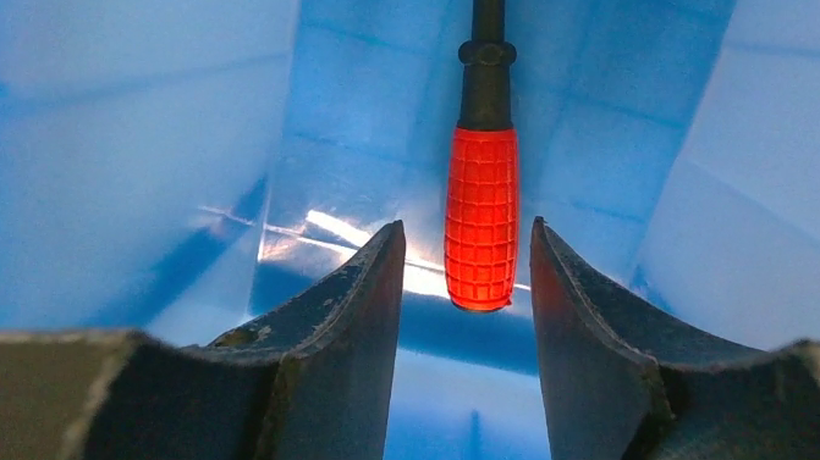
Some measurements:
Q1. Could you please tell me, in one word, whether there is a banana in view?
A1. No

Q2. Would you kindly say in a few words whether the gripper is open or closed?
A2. It is open

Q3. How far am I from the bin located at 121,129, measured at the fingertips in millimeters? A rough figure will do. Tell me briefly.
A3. Close to 89 mm.

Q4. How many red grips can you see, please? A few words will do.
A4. One red grip

